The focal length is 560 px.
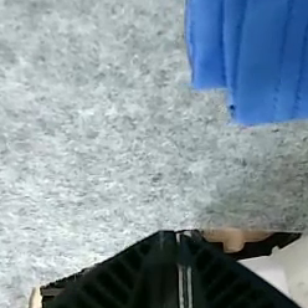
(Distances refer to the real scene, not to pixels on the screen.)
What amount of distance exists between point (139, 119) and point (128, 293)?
2.61 inches

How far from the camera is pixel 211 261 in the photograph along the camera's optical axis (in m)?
0.12

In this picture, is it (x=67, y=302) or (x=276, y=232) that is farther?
(x=276, y=232)

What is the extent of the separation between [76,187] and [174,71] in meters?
0.06

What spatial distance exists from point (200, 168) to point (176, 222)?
30mm

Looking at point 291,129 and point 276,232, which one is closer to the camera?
point 291,129

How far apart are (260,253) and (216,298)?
5.05 inches

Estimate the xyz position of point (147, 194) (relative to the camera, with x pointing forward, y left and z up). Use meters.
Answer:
(0.193, 0.002, -0.014)

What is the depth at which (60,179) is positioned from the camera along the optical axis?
0.19m

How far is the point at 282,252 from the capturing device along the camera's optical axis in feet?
0.73

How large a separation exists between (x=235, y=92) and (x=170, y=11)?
0.03 m

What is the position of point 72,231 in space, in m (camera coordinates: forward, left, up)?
(0.210, 0.030, -0.029)

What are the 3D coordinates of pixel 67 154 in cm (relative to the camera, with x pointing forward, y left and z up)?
(17.7, 2.6, 0.0)

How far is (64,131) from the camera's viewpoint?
0.17 metres

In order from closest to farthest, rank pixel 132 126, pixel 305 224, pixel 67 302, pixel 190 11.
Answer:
pixel 67 302, pixel 190 11, pixel 132 126, pixel 305 224

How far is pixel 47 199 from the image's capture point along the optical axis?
0.641ft

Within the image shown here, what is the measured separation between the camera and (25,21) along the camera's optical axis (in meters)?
0.14

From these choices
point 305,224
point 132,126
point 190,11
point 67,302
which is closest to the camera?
point 67,302

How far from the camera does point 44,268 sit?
23.6 cm

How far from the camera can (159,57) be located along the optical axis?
0.15m

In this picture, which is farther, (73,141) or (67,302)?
(73,141)

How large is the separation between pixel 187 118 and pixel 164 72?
2.0 centimetres

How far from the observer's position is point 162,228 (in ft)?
0.68
